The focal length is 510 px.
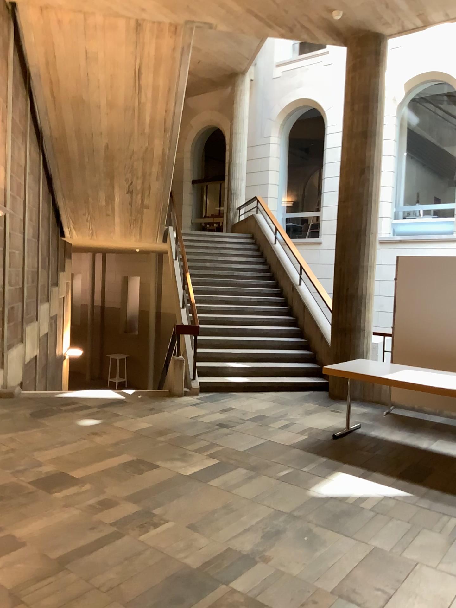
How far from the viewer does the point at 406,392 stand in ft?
15.2

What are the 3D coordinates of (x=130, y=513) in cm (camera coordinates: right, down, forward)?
(-63, 142, 334)

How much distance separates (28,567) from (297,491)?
189 centimetres

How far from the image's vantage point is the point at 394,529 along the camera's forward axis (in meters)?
3.24

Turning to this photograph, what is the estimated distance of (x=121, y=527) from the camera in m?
3.15

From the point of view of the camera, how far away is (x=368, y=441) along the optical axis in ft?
16.0

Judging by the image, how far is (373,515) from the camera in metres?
3.42

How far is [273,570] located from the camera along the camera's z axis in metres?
2.75

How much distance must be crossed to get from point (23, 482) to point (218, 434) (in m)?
1.87

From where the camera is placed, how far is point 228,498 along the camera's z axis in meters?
3.59

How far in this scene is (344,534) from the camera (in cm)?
316

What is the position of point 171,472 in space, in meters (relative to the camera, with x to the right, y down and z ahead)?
(-0.44, 1.39, 4.02)

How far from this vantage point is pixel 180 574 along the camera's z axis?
8.79ft

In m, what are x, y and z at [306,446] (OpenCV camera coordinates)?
(0.73, 1.38, 4.70)
